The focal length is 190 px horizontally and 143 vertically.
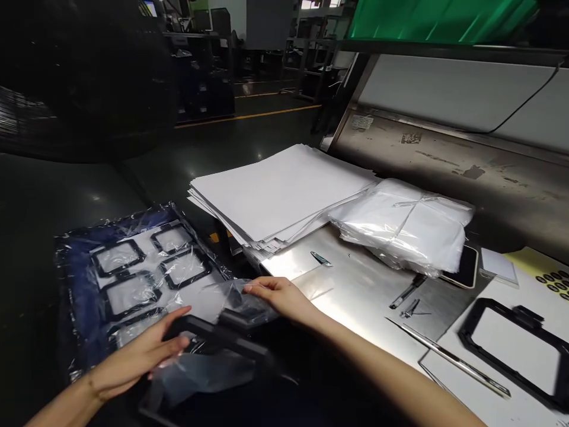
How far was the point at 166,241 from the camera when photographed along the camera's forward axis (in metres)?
0.647

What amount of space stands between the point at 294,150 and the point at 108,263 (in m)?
0.848

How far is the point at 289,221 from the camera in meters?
0.460

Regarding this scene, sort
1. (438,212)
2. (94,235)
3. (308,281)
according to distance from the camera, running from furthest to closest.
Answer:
(94,235), (438,212), (308,281)

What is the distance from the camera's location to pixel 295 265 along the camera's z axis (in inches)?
16.59

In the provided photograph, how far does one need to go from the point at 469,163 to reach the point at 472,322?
465mm

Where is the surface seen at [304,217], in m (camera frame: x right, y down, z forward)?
(0.048, 0.014, 0.480)

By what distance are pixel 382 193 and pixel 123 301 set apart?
84.5 cm

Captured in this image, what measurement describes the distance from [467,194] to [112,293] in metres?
1.094

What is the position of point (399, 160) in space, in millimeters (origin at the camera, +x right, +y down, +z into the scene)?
(344, -216, 627)

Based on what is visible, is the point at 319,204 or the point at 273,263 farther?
the point at 319,204

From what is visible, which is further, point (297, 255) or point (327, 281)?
point (297, 255)

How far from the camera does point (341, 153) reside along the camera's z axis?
29.72 inches

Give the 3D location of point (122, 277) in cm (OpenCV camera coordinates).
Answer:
(-52.3, 27.5, 53.9)

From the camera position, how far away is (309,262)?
437 mm

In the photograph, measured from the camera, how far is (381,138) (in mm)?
618

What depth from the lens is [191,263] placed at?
604mm

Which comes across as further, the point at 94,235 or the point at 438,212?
the point at 94,235

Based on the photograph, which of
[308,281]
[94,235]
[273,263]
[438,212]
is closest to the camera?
[308,281]

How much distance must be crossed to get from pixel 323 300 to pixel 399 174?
21.92 inches

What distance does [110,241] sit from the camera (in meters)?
0.610

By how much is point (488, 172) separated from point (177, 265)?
36.52 inches

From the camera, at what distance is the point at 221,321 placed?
0.237m
